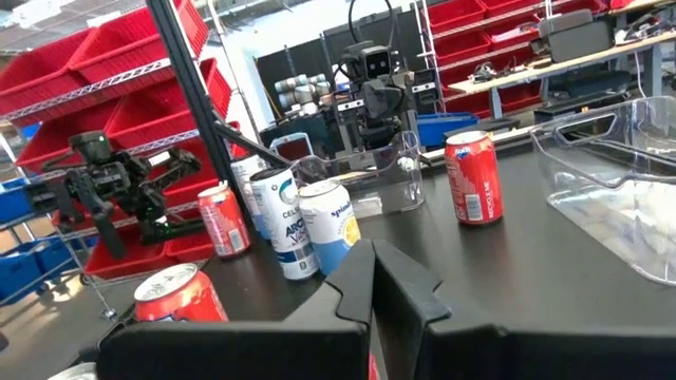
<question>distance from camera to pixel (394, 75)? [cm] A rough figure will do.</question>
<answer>56cm</answer>
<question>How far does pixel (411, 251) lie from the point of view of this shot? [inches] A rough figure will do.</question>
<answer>19in</answer>
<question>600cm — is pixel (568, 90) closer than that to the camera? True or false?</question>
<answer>true</answer>
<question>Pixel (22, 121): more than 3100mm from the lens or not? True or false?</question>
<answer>false</answer>
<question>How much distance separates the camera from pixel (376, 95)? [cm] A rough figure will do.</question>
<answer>52cm</answer>
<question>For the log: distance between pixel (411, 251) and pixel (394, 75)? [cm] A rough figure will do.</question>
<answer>29cm</answer>
